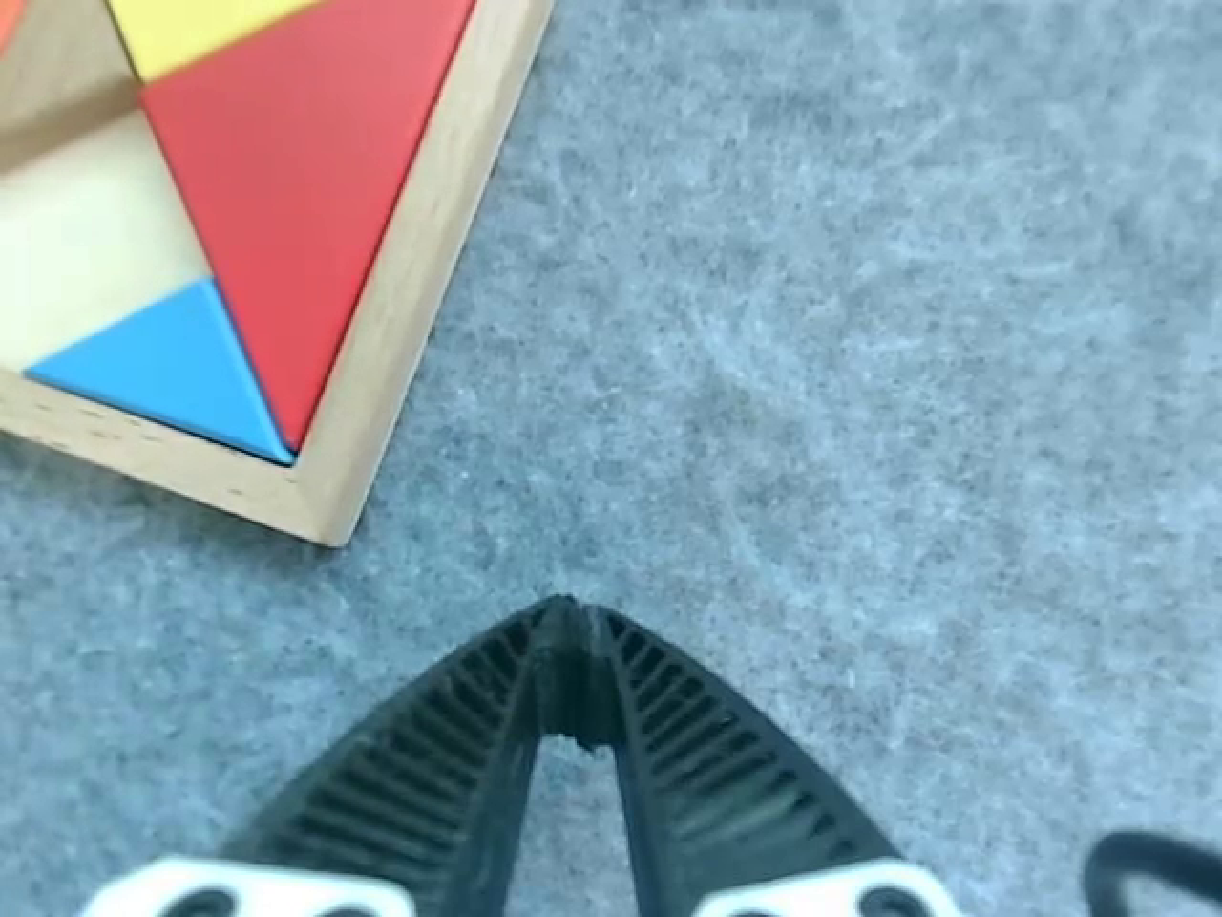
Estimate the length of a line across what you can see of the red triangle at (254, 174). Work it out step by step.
True size ~ 4.1 cm
Edge pixels: (159, 137), (385, 225)
Apparent size = sqrt((385 - 159)**2 + (225 - 137)**2) = 243 px
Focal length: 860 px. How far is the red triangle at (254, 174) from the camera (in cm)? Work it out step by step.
Distance from the camera = focal length * true size / apparent size = 860 * 4.1 / 243 = 14.5 cm
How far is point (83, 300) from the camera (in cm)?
14.6
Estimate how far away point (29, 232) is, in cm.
14.9
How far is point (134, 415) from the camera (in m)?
0.136
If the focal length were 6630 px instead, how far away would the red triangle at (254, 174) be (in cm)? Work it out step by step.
Distance from the camera = focal length * true size / apparent size = 6630 * 4.1 / 243 = 111.9 cm
